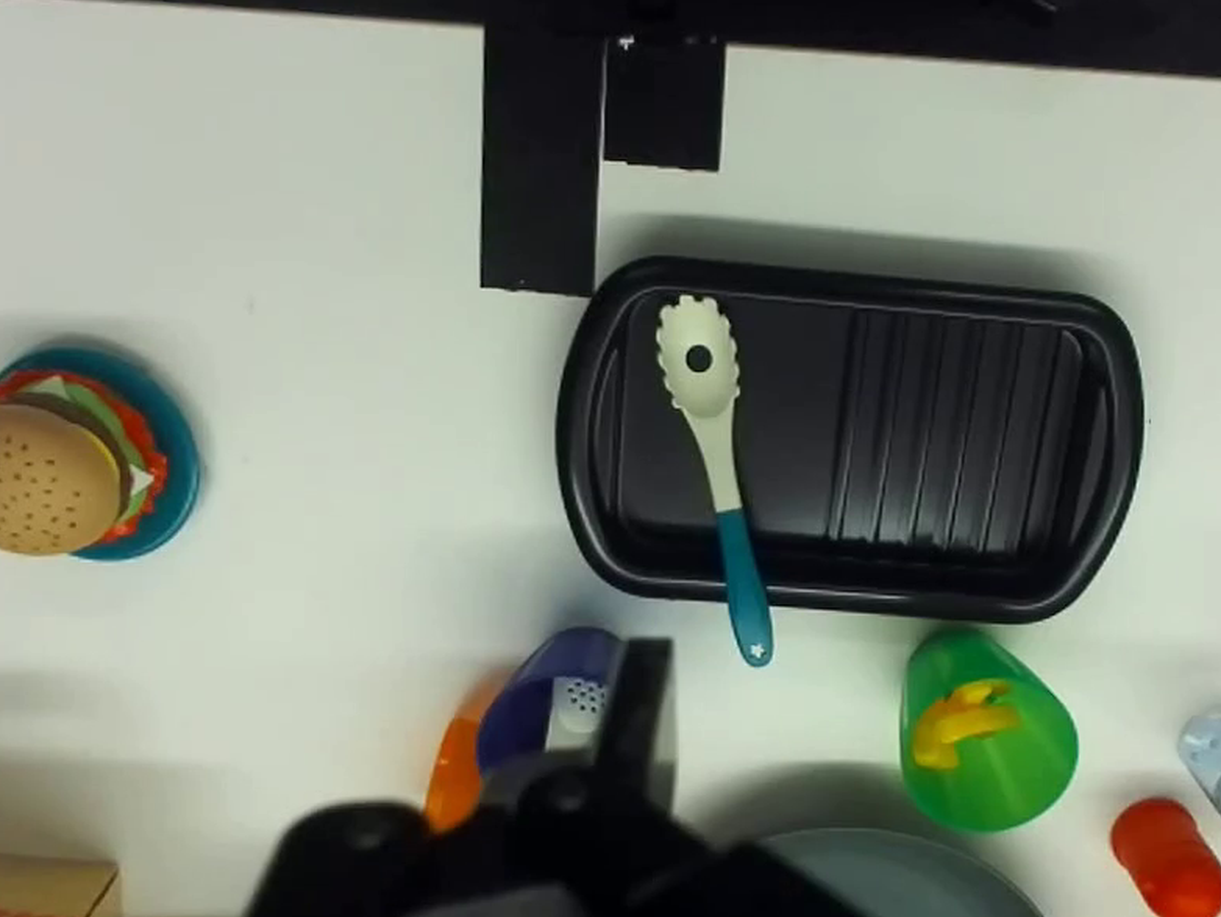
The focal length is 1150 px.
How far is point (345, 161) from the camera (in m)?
0.485
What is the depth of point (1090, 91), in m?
0.485
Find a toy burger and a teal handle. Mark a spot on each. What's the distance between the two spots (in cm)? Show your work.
Toy burger: pixel (71, 455), depth ≈ 46.4 cm
Teal handle: pixel (736, 549), depth ≈ 50.7 cm
Difference in the image plane ≈ 27.1 cm
Depth difference = 50.7 - 46.4 = 4.3 cm
Straight-line distance = √(difference in the image plane² + depth difference²) = √(27.1² + 4.3²) = 27.4 cm
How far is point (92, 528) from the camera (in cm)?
48.0
